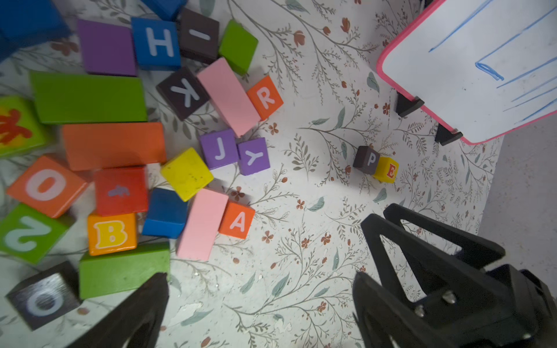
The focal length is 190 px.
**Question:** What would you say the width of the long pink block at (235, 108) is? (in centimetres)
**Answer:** 3.0

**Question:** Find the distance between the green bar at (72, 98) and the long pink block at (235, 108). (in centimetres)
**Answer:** 11.1

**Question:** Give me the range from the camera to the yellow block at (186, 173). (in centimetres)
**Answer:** 15.1

